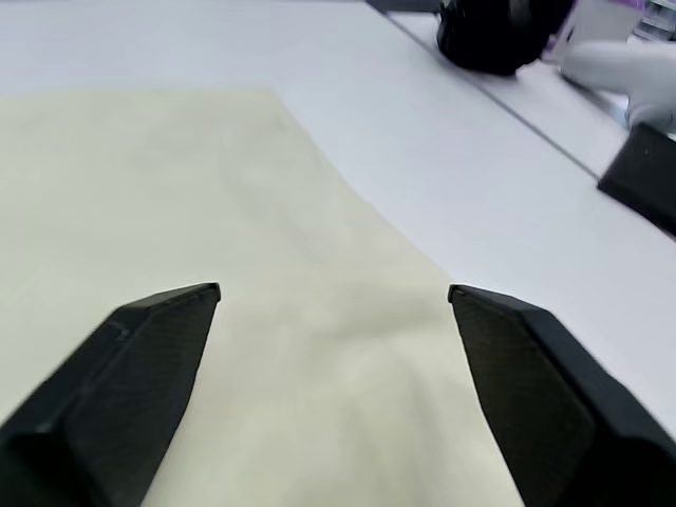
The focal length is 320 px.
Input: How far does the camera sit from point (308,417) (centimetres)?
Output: 10 centimetres
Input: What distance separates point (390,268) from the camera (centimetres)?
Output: 14 centimetres
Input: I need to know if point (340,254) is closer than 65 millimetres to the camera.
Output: no
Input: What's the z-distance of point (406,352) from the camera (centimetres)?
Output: 12 centimetres
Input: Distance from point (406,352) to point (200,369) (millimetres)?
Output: 72 millimetres
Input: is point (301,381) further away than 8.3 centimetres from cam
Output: yes
